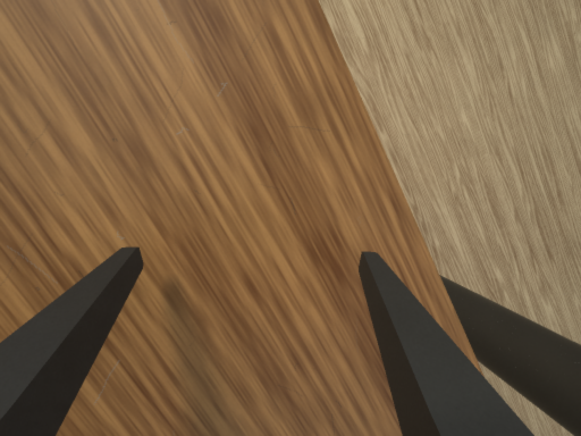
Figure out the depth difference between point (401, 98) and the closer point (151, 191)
728 millimeters

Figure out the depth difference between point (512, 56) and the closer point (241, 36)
770 millimeters

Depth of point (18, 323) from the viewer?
122 millimeters

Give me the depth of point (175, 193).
125 millimeters

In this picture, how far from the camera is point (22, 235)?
117 millimeters

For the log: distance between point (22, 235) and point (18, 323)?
36 millimeters

